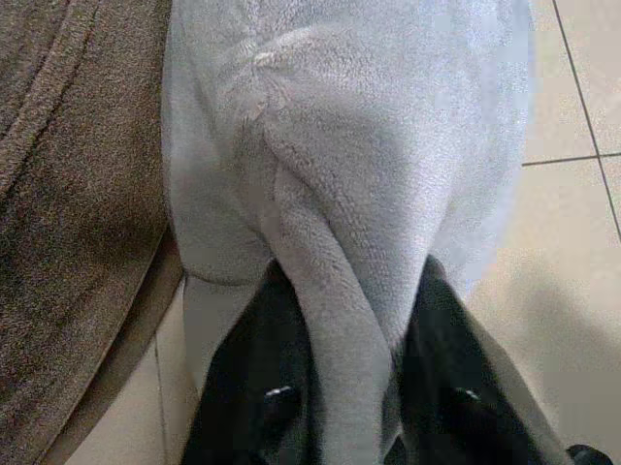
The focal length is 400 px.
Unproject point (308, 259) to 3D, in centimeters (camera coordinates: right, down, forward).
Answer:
(-0.1, 0.4, 6.7)

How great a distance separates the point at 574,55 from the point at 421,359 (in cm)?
60.0

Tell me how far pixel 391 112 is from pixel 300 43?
0.077 ft

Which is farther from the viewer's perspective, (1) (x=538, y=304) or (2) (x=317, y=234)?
(1) (x=538, y=304)

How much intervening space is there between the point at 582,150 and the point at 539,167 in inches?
2.52

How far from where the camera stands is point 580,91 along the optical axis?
0.50 m

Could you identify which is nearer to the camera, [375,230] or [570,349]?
[375,230]

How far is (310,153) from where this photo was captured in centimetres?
6.9

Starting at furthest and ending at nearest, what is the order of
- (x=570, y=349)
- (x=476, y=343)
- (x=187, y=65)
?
(x=570, y=349), (x=187, y=65), (x=476, y=343)

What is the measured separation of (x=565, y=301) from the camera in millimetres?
460

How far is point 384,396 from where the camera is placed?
2.51 inches

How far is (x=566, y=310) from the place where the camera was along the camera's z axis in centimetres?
45.8

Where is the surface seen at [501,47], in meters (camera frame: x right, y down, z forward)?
(0.058, -0.058, 0.124)

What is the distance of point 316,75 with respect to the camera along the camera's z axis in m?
0.07

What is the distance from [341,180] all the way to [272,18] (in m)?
0.04

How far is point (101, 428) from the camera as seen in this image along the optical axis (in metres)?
0.38

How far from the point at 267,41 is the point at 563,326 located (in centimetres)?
49.8

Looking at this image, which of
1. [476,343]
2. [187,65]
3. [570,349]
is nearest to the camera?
[476,343]

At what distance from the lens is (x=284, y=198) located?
0.07m

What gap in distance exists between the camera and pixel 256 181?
0.08 m

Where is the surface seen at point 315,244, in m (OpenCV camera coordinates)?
(0.000, 0.002, 0.068)

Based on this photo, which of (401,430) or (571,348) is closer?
(401,430)
